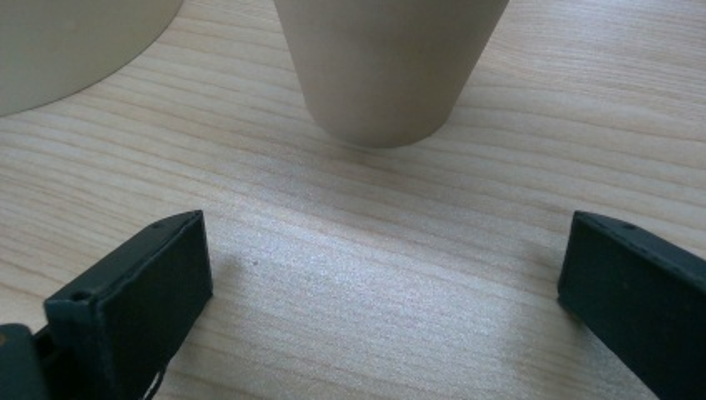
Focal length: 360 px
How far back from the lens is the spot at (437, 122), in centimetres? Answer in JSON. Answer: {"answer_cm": 11}
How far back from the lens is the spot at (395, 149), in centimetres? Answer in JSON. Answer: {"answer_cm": 12}
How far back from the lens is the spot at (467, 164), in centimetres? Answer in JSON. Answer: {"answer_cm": 12}
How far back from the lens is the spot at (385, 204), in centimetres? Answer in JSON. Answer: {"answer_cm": 11}
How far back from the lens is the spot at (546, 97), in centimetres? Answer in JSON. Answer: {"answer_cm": 13}
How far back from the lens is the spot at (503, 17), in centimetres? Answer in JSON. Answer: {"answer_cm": 15}
